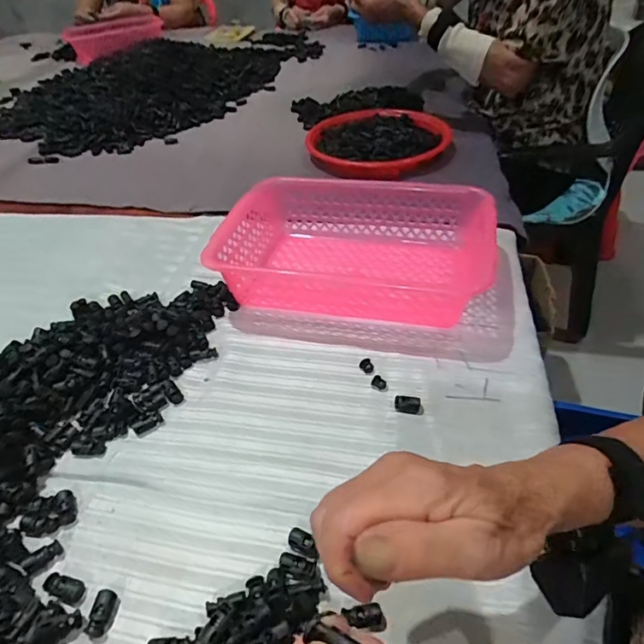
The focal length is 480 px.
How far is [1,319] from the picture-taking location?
0.589m

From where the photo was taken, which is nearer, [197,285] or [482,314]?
[482,314]

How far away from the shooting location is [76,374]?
1.554ft

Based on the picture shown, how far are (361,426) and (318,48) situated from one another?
3.151 feet

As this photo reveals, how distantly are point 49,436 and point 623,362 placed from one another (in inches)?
38.66

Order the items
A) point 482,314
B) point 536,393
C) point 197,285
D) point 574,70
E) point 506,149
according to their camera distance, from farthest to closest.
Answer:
point 506,149, point 574,70, point 197,285, point 482,314, point 536,393

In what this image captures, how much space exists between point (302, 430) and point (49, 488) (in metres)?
0.216

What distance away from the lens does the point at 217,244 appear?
21.40 inches

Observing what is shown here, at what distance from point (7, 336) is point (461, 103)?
28.58 inches

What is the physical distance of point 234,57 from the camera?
1.125 m

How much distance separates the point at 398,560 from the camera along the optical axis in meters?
0.189

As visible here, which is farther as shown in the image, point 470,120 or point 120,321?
point 470,120

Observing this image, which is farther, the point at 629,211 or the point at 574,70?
the point at 629,211

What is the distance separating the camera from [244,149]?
0.980 meters

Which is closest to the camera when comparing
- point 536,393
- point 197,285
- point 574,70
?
point 536,393

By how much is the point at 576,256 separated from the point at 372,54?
0.609 meters

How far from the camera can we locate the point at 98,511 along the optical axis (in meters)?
0.388

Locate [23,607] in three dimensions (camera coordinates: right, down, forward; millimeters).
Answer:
(-206, 197, 333)

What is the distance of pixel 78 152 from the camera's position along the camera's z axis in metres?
0.930

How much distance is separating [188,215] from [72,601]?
0.524 metres

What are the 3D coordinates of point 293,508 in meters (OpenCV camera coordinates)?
(-0.022, 0.146, 0.378)

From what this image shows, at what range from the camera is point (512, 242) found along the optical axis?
1.893 feet

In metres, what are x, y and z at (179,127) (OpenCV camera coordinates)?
(-0.282, -0.385, 0.957)
